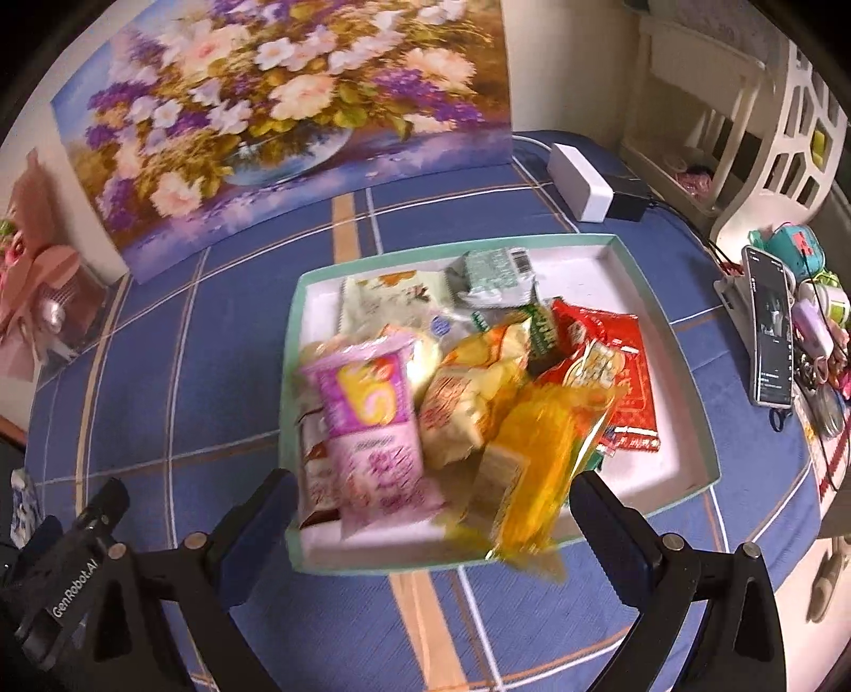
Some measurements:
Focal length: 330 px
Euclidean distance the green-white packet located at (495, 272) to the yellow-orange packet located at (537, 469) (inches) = 5.9
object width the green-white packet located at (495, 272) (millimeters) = 49
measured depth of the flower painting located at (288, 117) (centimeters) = 26.1
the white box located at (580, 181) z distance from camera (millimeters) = 277
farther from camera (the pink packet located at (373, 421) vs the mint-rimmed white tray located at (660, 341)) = mint-rimmed white tray
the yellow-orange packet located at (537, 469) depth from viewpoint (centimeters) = 13.5
